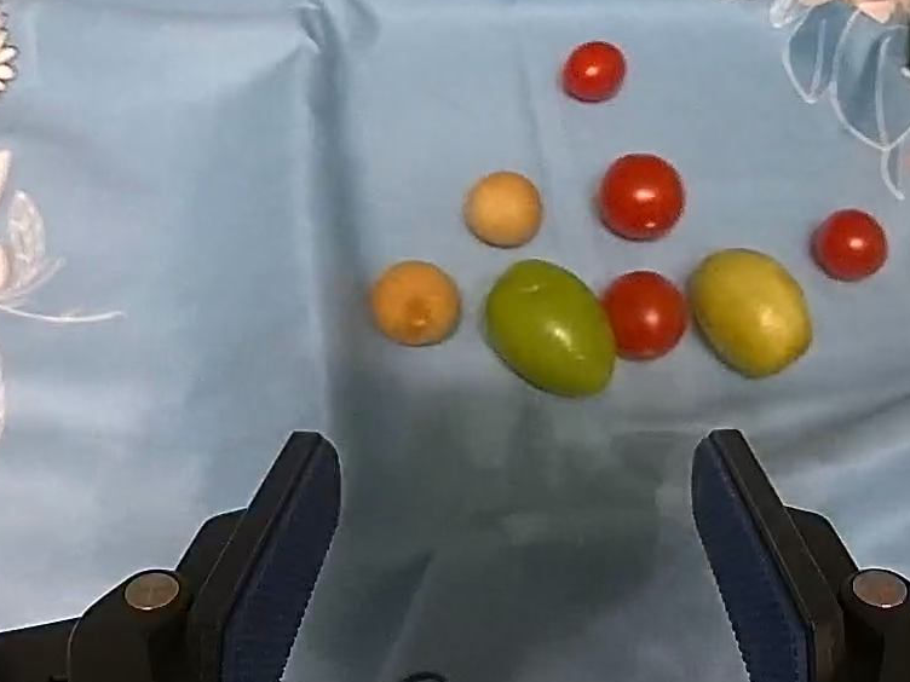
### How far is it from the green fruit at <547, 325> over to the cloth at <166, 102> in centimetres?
18

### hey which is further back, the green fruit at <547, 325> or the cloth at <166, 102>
cloth

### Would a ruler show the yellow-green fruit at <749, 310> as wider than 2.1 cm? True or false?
true

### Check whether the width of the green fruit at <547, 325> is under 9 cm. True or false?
true

